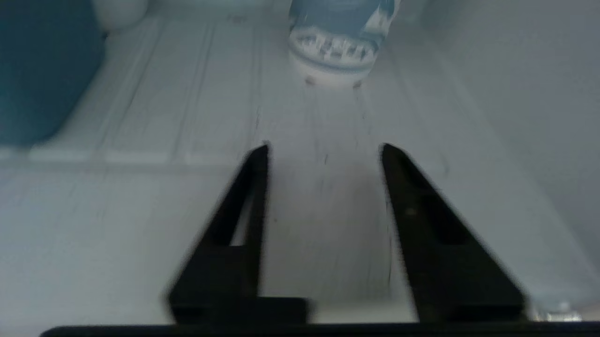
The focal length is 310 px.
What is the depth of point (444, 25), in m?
0.214
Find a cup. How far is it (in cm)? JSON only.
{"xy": [340, 42], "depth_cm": 15.6}
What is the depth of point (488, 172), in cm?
15.3
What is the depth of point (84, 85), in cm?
14.5
